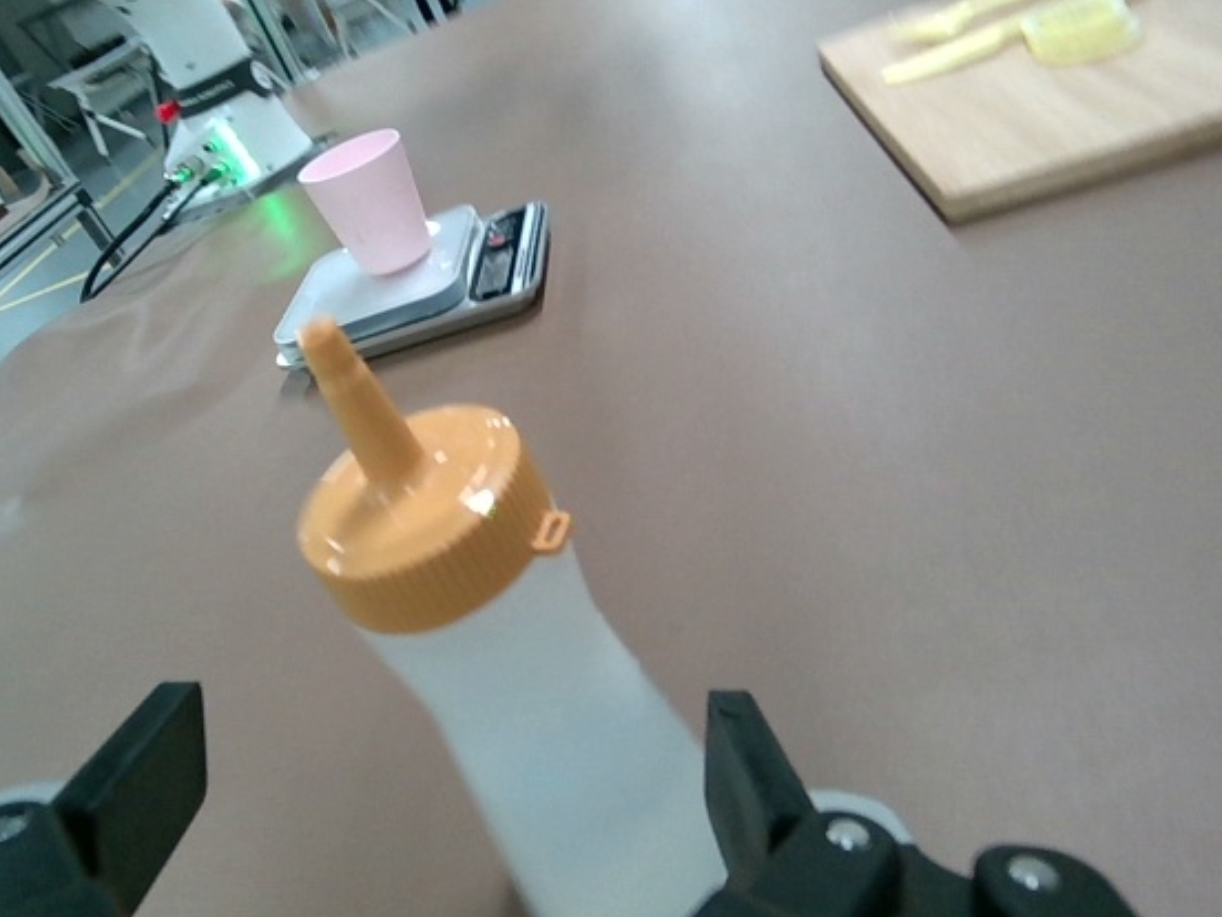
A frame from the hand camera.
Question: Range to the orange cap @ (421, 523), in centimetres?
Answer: 16.6 centimetres from the camera.

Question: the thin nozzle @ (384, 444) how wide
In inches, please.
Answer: I'd put it at 0.4 inches.

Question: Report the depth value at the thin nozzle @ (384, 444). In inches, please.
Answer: The camera is 6.9 inches from the thin nozzle @ (384, 444).

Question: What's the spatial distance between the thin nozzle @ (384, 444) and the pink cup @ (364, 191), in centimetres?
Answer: Around 43.2 centimetres, point to point.

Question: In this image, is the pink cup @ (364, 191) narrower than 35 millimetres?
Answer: Nope

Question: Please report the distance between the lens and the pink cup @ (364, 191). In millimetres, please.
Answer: Looks like 574 millimetres.

